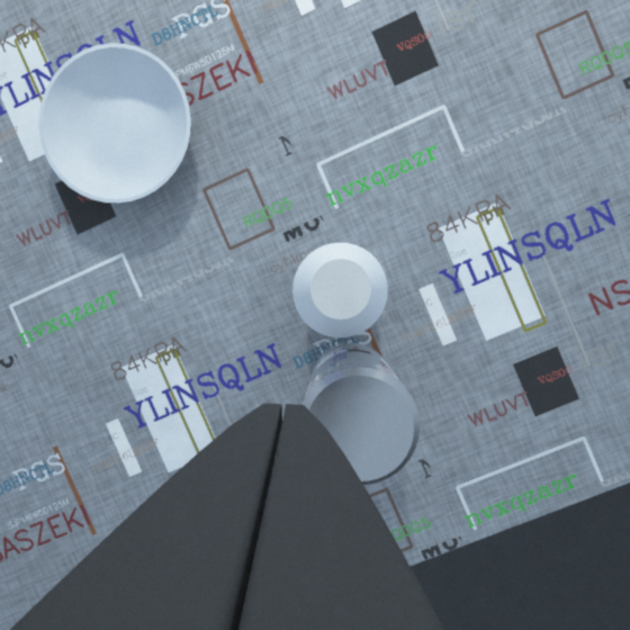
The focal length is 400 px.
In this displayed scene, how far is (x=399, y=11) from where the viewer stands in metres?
0.32

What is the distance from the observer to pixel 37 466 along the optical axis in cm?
35.4

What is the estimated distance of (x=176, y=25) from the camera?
33.0cm

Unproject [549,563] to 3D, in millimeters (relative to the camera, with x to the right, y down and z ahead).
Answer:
(709, 750, 1200)

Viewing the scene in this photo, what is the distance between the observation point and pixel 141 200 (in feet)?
1.11

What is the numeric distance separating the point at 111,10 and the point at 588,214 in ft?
1.40

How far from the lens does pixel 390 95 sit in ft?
1.06

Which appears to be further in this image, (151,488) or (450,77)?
(151,488)

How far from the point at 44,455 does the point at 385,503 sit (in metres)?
0.30

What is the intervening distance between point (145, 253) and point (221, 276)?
68 millimetres

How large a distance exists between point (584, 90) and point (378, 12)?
0.576 ft

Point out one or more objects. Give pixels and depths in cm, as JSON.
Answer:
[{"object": "can", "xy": [365, 410], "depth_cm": 21.3}, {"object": "bowl", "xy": [115, 123], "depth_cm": 33.2}, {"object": "bottle", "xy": [340, 289], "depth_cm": 19.7}]

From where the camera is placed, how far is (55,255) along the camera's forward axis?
1.130ft

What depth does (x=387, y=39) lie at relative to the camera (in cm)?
32.1

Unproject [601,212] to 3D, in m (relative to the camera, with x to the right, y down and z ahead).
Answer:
(0.230, -0.083, 0.319)

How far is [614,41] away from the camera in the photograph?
1.025 feet
